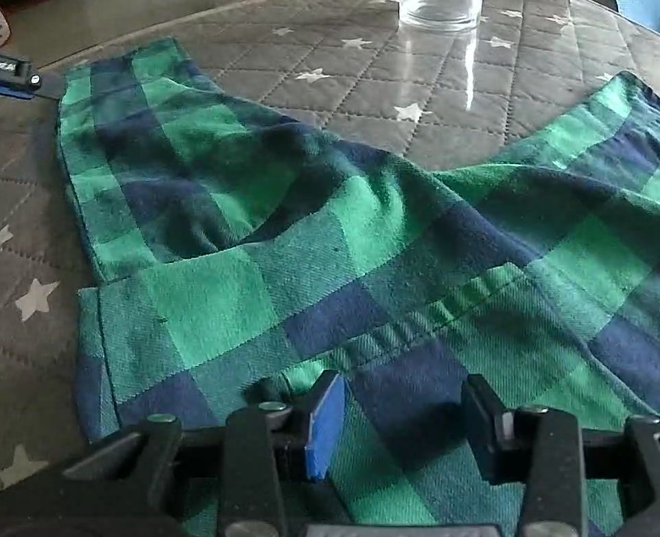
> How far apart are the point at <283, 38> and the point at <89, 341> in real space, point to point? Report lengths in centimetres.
It comes to 34.0 centimetres.
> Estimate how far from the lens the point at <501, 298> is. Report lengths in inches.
7.4 inches.
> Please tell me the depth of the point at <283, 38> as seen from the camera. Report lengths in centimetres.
42.1 centimetres, roughly.
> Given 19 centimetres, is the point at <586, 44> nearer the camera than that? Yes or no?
no
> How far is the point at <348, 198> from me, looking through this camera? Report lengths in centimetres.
Looks like 21.4 centimetres.
